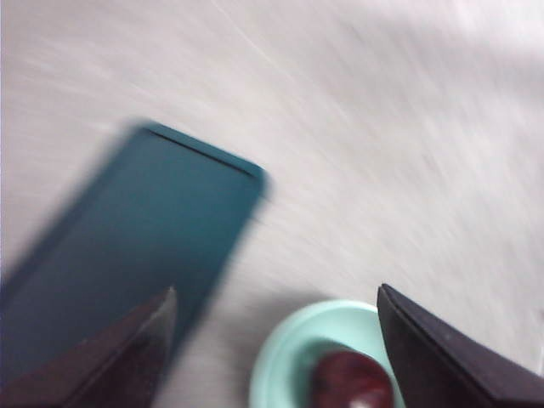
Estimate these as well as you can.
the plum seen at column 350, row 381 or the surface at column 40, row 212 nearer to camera plum seen at column 350, row 381
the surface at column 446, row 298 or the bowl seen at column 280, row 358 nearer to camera bowl seen at column 280, row 358
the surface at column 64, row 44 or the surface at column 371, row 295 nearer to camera surface at column 371, row 295
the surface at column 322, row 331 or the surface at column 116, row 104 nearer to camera surface at column 322, row 331
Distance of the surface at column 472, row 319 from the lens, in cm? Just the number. 31.1
